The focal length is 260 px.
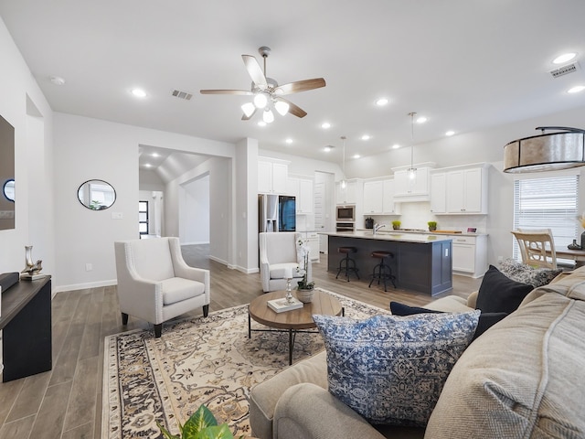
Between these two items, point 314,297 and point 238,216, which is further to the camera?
point 238,216

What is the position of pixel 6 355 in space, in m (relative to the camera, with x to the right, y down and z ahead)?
(-2.16, 1.02, 1.97)

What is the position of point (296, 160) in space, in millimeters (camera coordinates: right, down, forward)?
(117, -1673, 7402)

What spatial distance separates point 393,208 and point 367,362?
672 cm

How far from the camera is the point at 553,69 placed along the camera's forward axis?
303 centimetres

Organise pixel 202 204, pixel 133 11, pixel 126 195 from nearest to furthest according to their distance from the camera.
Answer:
pixel 133 11, pixel 126 195, pixel 202 204

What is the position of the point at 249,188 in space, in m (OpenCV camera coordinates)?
(-0.94, -0.66, 5.64)

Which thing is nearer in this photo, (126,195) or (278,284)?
(278,284)

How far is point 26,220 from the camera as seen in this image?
273 centimetres

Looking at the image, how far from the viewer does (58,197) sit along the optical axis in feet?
13.9

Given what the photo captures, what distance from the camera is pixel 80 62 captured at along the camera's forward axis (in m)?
2.88

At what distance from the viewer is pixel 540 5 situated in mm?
2109

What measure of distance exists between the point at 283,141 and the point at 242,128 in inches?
46.3

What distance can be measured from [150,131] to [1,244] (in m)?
3.46

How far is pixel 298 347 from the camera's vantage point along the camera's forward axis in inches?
96.7

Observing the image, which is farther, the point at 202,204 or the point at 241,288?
the point at 202,204

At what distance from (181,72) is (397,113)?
3302 millimetres

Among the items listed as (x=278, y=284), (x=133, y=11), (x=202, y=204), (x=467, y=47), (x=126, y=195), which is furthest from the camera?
(x=202, y=204)

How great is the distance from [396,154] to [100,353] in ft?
22.5

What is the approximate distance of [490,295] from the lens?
163 centimetres

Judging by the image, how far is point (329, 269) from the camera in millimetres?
5793

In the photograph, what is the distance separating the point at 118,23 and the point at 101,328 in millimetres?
3055

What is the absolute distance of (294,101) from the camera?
3871 mm
